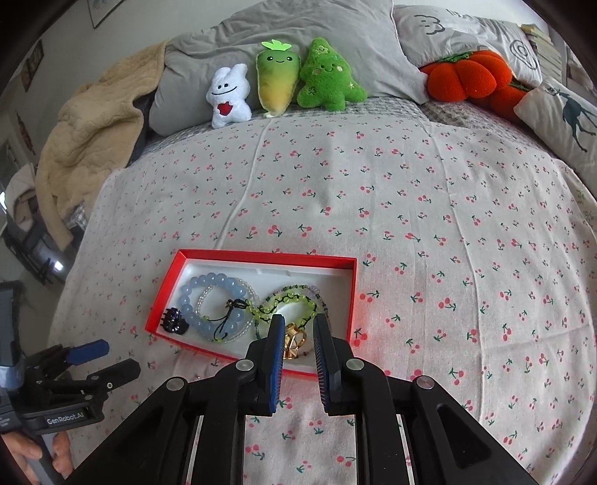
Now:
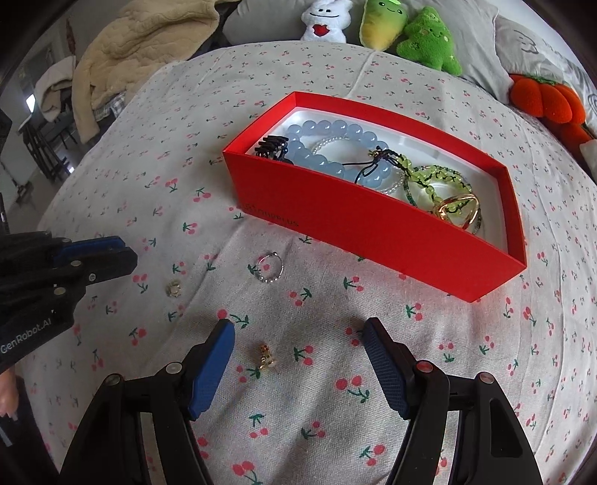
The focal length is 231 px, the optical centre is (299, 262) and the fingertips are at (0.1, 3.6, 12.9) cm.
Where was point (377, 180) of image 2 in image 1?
[233, 327]
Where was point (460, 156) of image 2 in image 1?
[312, 265]
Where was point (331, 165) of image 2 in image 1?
[205, 323]
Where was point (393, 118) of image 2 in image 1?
[249, 254]
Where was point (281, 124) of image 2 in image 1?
[178, 282]
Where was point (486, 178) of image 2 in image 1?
[339, 275]
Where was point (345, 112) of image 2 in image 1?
[217, 257]
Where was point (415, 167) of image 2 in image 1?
[267, 298]
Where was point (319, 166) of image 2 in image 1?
[198, 326]
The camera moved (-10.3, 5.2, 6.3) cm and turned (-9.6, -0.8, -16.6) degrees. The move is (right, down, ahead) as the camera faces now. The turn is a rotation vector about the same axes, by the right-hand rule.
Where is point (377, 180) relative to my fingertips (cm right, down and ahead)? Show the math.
Match in image 1: (233, 327)
Lens distortion: too large to triangulate
Depth ≈ 11.7 cm
Right of the camera ≈ 4.3 cm
Down from the camera ≈ -4.6 cm
Offset = (right, down, depth) - fingertips = (4.3, -4.6, 11.7) - (0.1, 3.6, 12.9) = (4.2, -8.2, -1.2) cm
Would closing now pinch that exact spot? no
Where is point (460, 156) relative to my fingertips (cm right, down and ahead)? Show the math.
Match in image 1: (312, 265)
Lens distortion: too large to triangulate
Depth ≈ 12.4 cm
Right of the camera ≈ 11.7 cm
Down from the camera ≈ -7.7 cm
Offset = (right, down, depth) - fingertips = (11.7, -7.7, 12.4) - (0.1, 3.6, 12.9) = (11.6, -11.3, -0.5) cm
Would closing now pinch that exact spot? no
